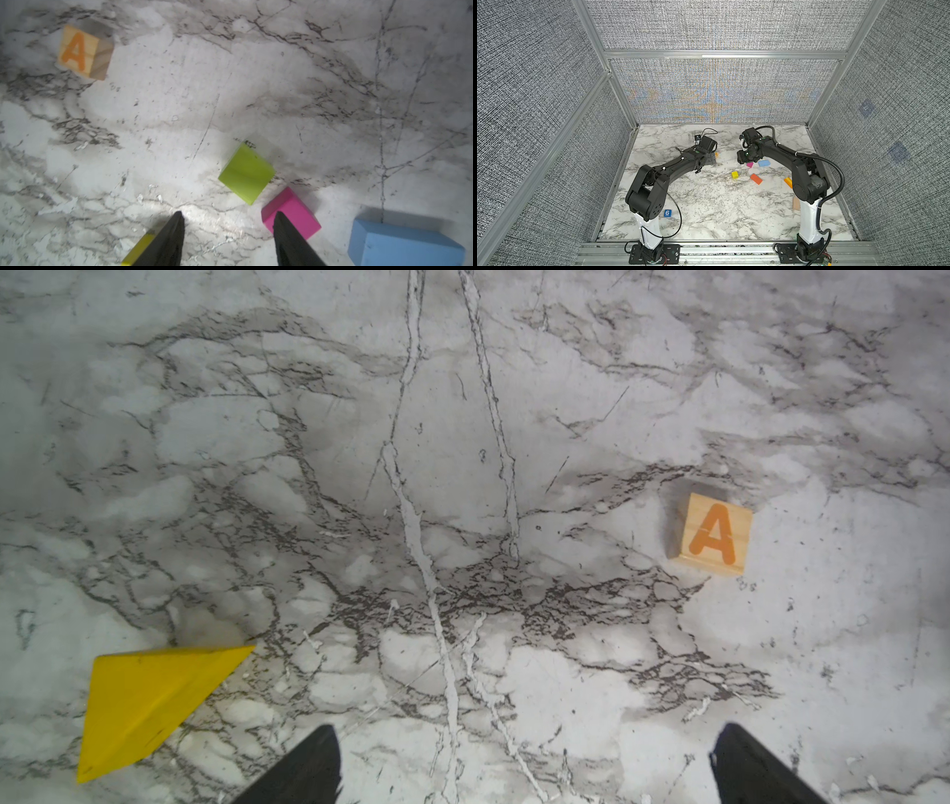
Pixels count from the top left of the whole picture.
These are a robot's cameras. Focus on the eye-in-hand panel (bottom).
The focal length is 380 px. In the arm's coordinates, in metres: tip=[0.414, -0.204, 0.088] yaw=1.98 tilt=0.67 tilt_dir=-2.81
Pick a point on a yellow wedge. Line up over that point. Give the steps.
Yellow wedge: at (144, 706)
Going straight down, the gripper lands at: (509, 688)
Gap right in the image ≈ -0.134 m
Gap up in the image ≈ 0.001 m
Image right, in the arm's axes = (cos(yaw), sin(yaw)) = (cos(1.98), sin(1.98)) = (-0.398, 0.917)
Image up, in the arm's axes = (-sin(yaw), cos(yaw)) = (-0.917, -0.398)
Move = gap right × image right + gap up × image up = -0.134 × (-0.398, 0.917) + 0.001 × (-0.917, -0.398) = (0.052, -0.123) m
Target = tip + move = (0.414, -0.204) + (0.052, -0.123) = (0.466, -0.327) m
Length of the move = √(0.052² + (-0.123)²) = 0.134 m
Lined up before the move (within 0.02 m)? 0.134 ≥ 0.02, so no
